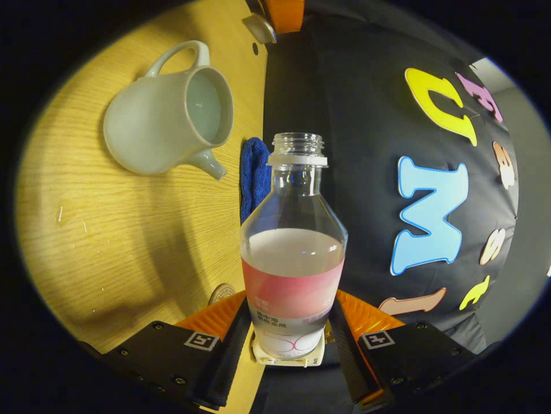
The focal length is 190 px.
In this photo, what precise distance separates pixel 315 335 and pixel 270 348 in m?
0.041

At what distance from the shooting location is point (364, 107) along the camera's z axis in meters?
0.372

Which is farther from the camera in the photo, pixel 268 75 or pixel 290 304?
pixel 268 75

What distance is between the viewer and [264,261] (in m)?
0.077

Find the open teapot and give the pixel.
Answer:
(161, 123)

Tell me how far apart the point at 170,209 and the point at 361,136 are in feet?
1.452

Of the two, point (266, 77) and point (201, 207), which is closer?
point (201, 207)

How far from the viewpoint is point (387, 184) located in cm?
39.9

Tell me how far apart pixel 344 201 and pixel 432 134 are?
1.229ft

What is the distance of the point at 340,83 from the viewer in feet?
1.216

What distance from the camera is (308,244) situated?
0.075 metres

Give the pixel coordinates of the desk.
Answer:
(109, 230)

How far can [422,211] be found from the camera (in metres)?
0.391

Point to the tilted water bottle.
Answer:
(293, 259)

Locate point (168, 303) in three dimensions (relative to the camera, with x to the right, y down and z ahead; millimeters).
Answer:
(-103, 100, 127)

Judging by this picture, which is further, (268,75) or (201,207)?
(268,75)

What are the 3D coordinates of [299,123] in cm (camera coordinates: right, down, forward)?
(5.8, -24.2, 42.2)

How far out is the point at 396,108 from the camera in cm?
34.9

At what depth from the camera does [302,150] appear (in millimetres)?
80

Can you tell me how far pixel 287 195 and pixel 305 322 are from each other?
0.081 meters
